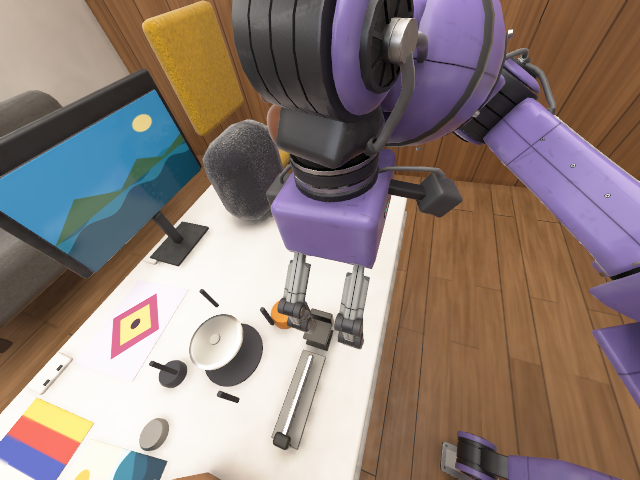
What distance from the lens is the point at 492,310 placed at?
134.8 cm

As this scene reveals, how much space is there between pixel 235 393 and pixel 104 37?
301.4 cm

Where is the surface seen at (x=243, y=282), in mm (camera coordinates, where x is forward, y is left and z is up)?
(765, 237, -132)

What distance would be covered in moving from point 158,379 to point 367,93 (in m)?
0.78

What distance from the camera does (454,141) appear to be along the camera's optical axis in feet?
5.94

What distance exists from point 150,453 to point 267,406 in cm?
25.6

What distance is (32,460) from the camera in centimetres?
53.6

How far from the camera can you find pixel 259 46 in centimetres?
11.1

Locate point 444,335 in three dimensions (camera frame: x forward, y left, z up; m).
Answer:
(1.298, -0.655, -0.502)

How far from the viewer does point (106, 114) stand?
1.994 feet

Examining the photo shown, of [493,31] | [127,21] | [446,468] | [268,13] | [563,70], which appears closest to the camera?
[268,13]

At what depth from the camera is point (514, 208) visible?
5.839 feet

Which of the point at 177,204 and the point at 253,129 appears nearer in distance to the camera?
the point at 253,129

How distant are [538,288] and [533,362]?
1.436ft

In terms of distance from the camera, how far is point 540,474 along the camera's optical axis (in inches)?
21.31

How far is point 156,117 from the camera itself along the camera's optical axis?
717 millimetres

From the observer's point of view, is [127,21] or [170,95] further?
[170,95]

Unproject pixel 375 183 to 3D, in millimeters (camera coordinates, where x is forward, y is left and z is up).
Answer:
(177, -40, 40)

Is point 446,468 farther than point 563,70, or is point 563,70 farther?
point 563,70

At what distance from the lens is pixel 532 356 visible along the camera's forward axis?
3.904ft

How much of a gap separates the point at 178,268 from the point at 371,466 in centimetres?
109.8

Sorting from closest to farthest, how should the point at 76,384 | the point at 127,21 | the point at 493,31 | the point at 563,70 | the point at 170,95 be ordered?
1. the point at 493,31
2. the point at 76,384
3. the point at 563,70
4. the point at 127,21
5. the point at 170,95

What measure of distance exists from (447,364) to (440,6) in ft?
4.66
